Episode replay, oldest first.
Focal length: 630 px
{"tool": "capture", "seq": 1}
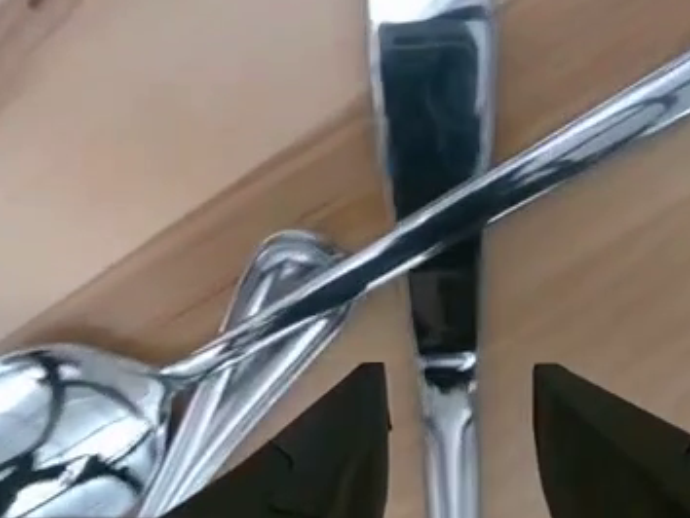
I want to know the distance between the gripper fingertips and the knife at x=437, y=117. Roughly 47 mm.
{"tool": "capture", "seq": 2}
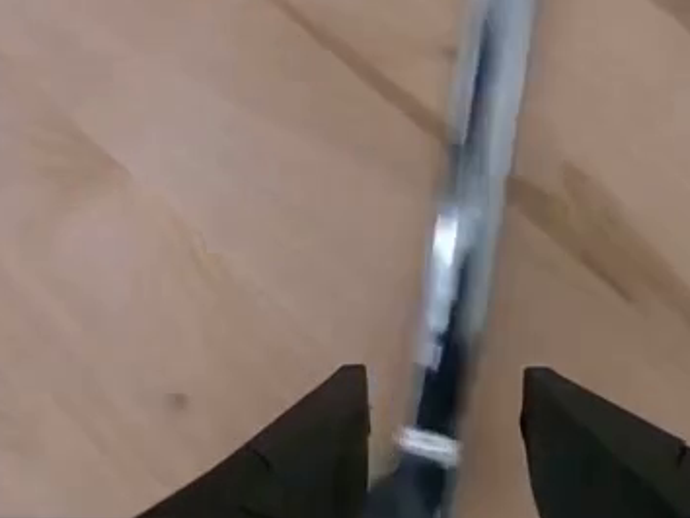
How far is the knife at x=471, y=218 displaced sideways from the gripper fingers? Right by 4 mm.
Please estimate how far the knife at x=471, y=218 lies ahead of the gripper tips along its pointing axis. Roughly 25 mm.
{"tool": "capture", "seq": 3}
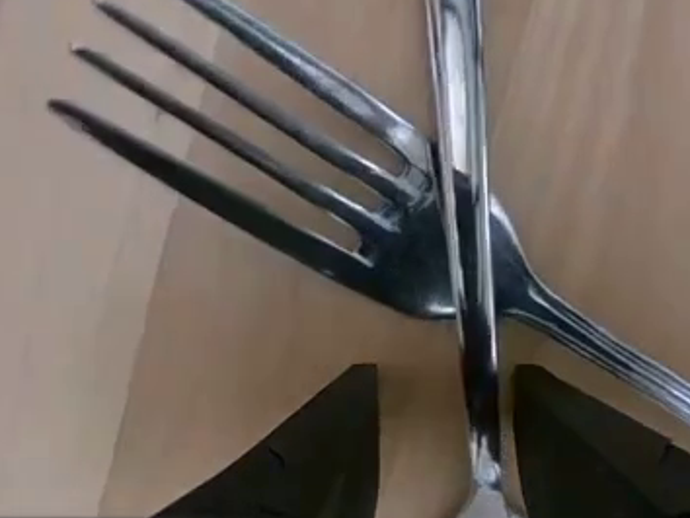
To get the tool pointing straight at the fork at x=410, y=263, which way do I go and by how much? Left by 8 mm / up by 25 mm.
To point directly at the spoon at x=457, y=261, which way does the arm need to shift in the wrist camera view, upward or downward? Up.
